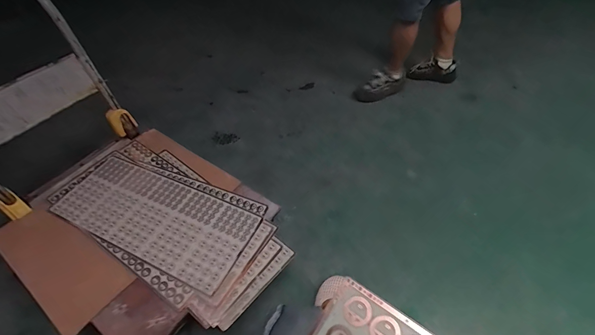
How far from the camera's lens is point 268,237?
0.892 m

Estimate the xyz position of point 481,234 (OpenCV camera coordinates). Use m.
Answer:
(0.587, 0.213, 1.031)

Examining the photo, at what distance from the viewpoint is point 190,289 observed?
79.3cm

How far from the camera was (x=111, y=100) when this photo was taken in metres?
1.061

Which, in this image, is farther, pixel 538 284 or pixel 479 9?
pixel 479 9

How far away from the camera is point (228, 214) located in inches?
36.63

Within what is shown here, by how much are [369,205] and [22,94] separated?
41.60 inches

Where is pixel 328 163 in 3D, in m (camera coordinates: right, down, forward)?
(0.122, -0.017, 1.294)

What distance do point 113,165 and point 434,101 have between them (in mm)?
1398

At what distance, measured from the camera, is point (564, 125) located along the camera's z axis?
145.3 cm

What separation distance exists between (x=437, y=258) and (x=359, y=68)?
1.199 meters

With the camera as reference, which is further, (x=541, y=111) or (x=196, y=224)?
(x=541, y=111)

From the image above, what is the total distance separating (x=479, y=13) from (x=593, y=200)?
154.9 cm

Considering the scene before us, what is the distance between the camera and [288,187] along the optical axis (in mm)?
1239

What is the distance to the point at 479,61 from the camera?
1.798 meters

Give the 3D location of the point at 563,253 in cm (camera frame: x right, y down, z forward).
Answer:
(76.6, 24.9, 93.1)

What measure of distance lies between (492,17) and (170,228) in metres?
2.295

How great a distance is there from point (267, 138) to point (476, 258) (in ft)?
2.914

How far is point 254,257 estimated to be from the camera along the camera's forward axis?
2.802 feet

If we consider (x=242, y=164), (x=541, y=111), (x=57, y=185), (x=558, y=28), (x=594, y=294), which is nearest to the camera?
(x=594, y=294)

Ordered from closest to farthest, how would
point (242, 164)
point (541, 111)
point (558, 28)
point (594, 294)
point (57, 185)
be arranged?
point (594, 294)
point (57, 185)
point (242, 164)
point (541, 111)
point (558, 28)

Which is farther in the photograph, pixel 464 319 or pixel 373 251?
pixel 373 251

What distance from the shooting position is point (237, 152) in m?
1.371
